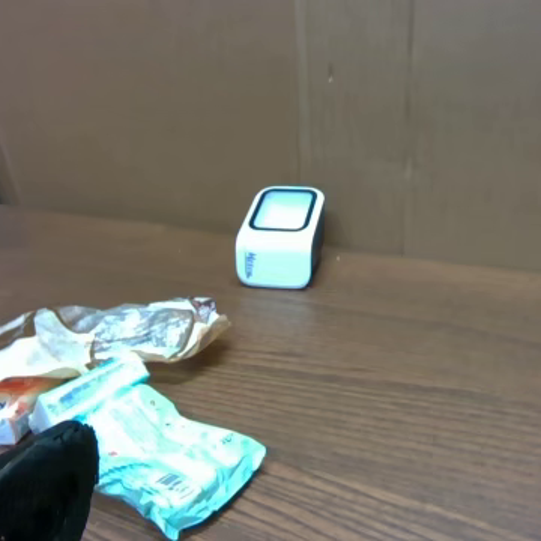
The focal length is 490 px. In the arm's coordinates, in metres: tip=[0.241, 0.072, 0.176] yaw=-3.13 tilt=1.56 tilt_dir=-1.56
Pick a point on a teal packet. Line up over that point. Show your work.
Teal packet: at (178, 463)
Where the gripper would land: below the image
Offset right in the image ~ -0.098 m
Offset up in the image ~ 0.145 m
Image right, in the arm's axes = (cos(yaw), sin(yaw)) = (cos(-3.13), sin(-3.13)) = (-1.000, -0.012)
Image up, in the arm's axes = (-sin(yaw), cos(yaw)) = (0.012, -1.000)
Move = offset right * image right + offset up * image up = -0.098 * (-1.000, -0.012) + 0.145 * (0.012, -1.000) = (0.100, -0.144) m
Goal = tip + move = (0.241, 0.072) + (0.100, -0.144) = (0.341, -0.072) m
Length of the move = sqrt(0.100**2 + (-0.144)**2) = 0.175 m
Lined up before moving (within 0.02 m)? 0.175 >= 0.02, so no
